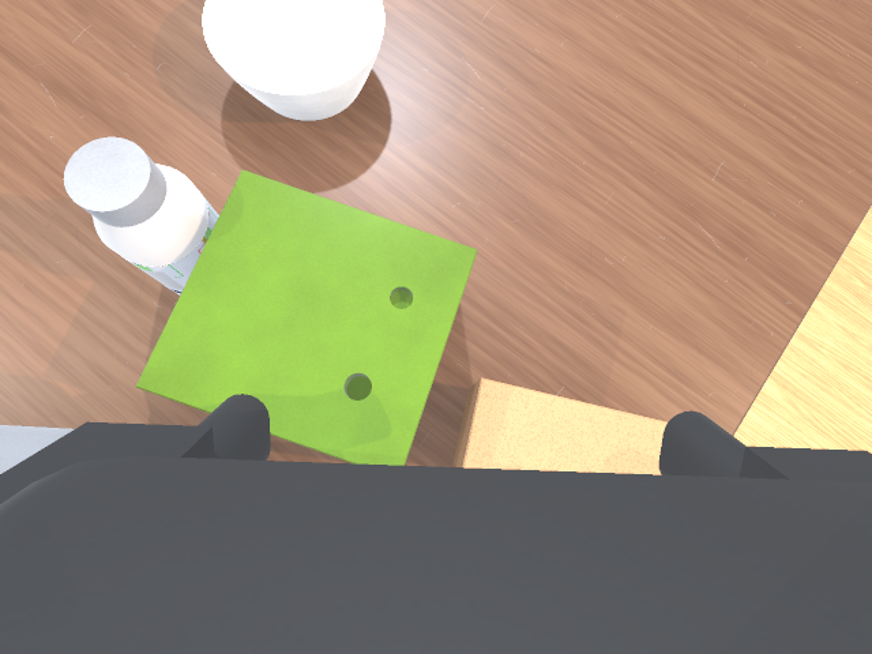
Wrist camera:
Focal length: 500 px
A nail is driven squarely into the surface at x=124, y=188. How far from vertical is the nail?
about 0 degrees
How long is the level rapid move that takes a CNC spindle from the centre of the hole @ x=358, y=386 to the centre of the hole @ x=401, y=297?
about 3.9 cm
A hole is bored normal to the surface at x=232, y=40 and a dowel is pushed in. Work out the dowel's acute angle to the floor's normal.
about 70 degrees
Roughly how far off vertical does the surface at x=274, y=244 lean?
about 90 degrees
